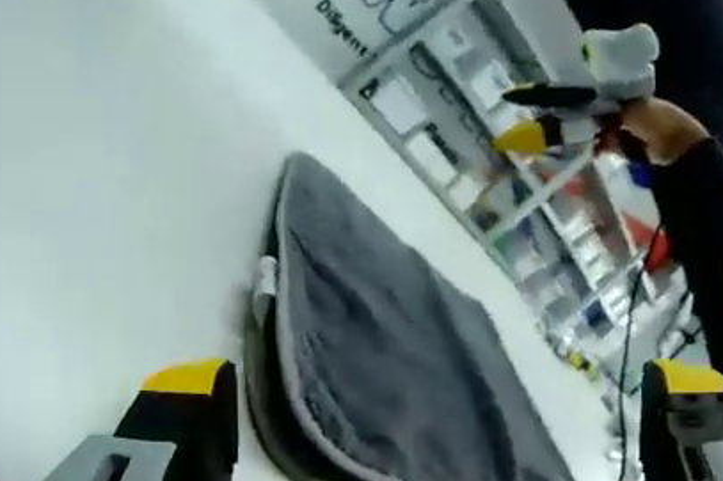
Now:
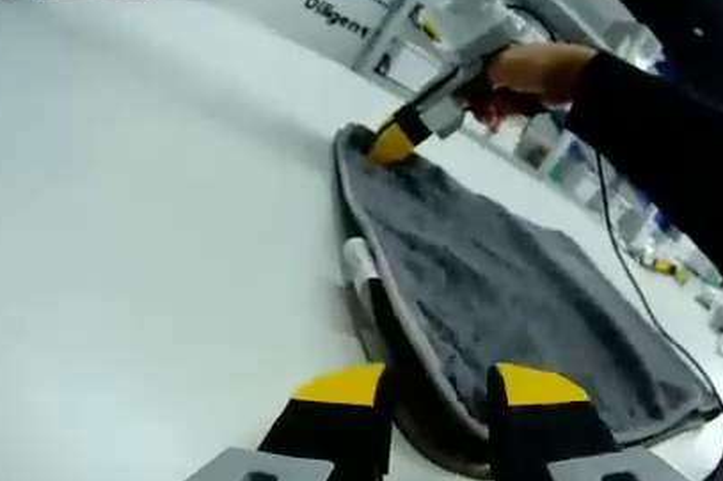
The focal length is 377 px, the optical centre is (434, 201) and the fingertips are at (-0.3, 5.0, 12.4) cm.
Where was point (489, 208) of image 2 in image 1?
[414, 262]
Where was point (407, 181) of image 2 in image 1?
[343, 215]
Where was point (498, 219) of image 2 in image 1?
[419, 274]
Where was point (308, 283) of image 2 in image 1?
[224, 288]
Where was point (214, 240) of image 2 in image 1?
[154, 224]
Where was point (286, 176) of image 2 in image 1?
[237, 179]
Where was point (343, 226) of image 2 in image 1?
[266, 242]
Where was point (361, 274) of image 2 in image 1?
[260, 289]
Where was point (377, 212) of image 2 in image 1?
[303, 237]
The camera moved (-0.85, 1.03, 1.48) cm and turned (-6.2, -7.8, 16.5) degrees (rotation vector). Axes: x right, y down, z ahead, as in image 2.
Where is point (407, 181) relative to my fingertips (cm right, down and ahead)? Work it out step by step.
Same point in image 1: (343, 215)
Lens distortion: too large to triangulate
Depth: about 32.9 cm
Right of the camera = (x - centre x) * depth / focal length = (407 - 434) * 32.9 / 377 = -2.4 cm
Down from the camera = (y - centre y) * depth / focal length = (181 - 201) * 32.9 / 377 = -1.7 cm
Offset = (right, down, depth) - fingertips = (-2.4, -1.7, 32.9) - (-0.3, 5.0, 12.4) = (-2.1, -6.7, 20.5) cm
Between the fingers? no
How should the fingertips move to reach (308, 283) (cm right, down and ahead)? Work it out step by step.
Same point in image 1: (224, 288)
Lens distortion: too large to triangulate
Depth: about 15.2 cm
Right of the camera: about -5.4 cm
Down from the camera: about 3.5 cm
Offset = (right, down, depth) - fingertips = (-5.4, 3.5, 15.2) - (-0.3, 5.0, 12.4) = (-5.1, -1.5, 2.8) cm
Between the fingers? no
